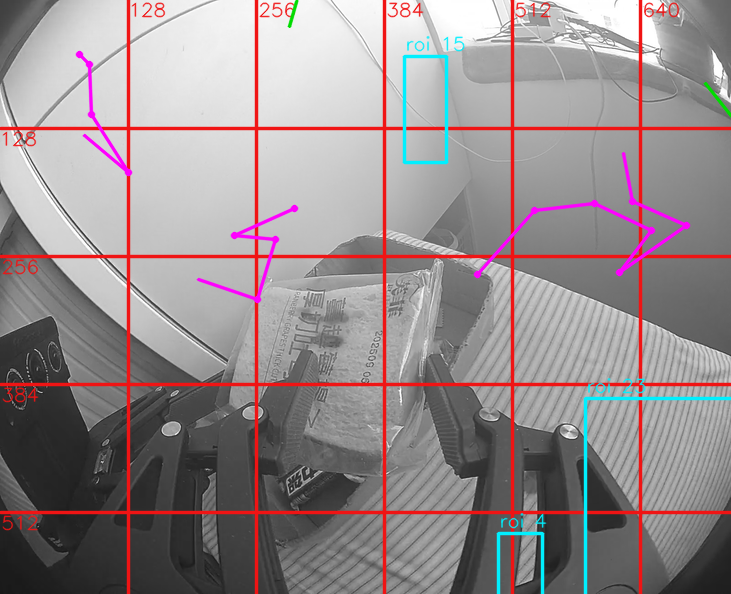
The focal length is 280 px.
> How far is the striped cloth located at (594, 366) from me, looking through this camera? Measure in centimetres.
17.4 cm
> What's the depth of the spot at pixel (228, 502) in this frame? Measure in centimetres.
4.3 cm
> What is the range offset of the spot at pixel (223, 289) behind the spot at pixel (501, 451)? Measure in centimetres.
23.8 cm
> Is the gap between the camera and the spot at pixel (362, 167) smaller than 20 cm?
No
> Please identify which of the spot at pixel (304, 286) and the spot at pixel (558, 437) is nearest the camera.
The spot at pixel (558, 437)
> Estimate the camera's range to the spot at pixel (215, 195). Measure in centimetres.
25.7 cm
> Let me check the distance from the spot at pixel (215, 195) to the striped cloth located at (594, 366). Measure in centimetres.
39.9 cm
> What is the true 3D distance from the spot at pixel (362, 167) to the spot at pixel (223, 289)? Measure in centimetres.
25.5 cm
